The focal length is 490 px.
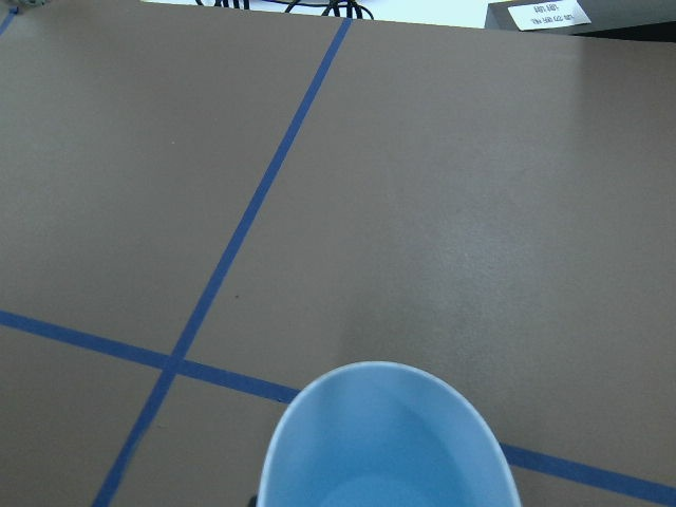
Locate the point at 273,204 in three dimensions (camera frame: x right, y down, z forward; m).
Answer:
(-0.051, -0.037, 0.385)

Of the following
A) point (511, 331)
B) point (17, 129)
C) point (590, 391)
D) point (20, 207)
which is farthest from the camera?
point (17, 129)

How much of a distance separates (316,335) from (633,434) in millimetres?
190

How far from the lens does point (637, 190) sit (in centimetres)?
36.1

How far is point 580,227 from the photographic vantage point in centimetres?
34.7

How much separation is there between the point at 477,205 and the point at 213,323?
210mm

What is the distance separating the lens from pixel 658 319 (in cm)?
30.3

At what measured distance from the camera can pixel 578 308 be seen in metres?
0.312

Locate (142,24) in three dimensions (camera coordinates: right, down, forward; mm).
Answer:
(-222, -257, 552)

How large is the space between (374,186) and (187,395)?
20.5cm

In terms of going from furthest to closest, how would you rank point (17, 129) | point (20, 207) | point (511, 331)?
1. point (17, 129)
2. point (20, 207)
3. point (511, 331)

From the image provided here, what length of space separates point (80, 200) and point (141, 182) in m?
0.051

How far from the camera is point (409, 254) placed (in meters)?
0.347

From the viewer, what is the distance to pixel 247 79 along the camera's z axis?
0.479m

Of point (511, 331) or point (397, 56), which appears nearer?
point (511, 331)

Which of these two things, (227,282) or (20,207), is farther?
(20,207)

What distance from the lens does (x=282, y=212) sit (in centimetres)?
37.9

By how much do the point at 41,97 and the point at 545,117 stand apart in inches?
19.10

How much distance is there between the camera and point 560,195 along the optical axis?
36.4 centimetres

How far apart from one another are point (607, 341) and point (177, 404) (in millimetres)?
267

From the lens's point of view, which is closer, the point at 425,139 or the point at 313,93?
the point at 425,139

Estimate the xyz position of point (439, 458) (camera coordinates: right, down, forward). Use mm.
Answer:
(39, 79, 186)

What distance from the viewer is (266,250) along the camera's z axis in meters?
0.360
